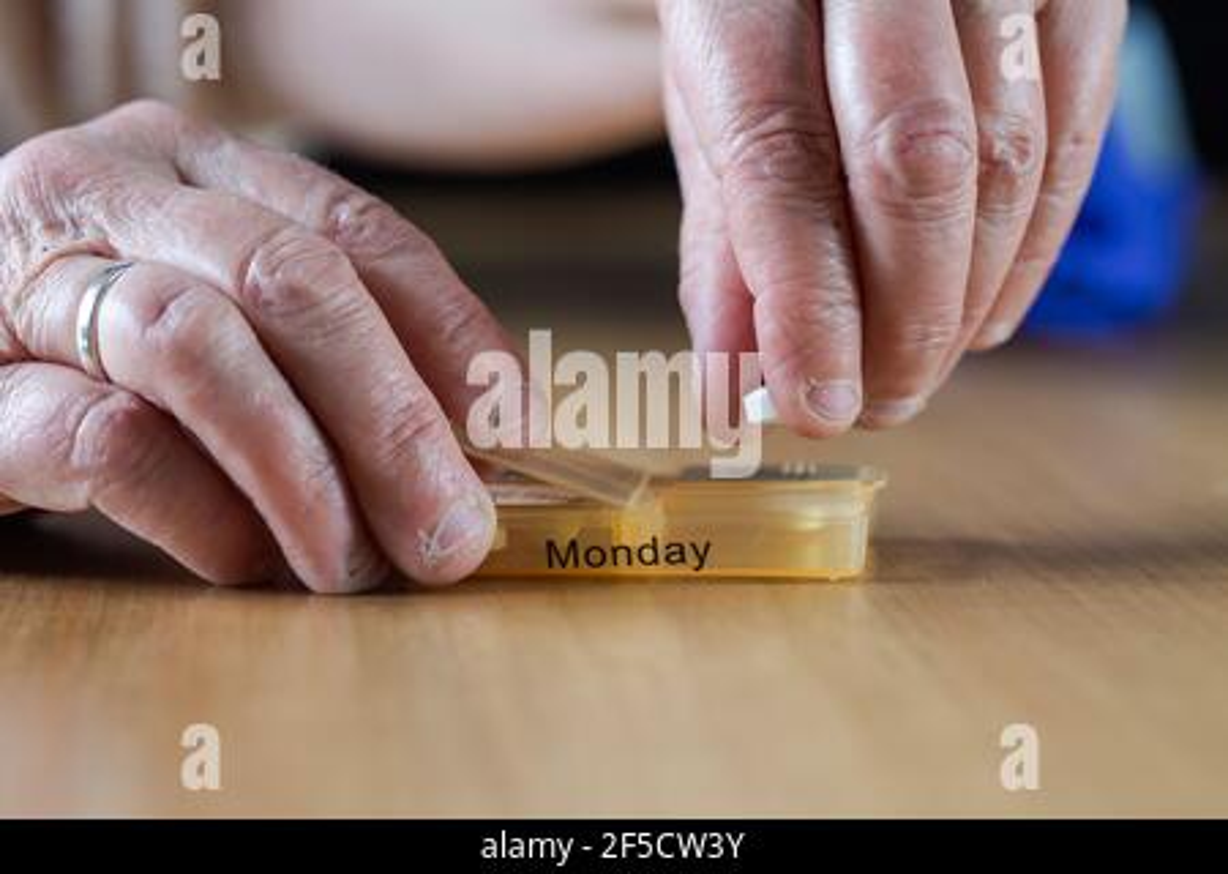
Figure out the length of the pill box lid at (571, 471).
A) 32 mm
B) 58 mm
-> A)
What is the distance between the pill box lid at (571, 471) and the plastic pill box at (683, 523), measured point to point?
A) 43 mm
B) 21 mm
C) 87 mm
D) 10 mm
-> B)
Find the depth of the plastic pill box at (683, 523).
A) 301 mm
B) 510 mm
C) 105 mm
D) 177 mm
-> B)
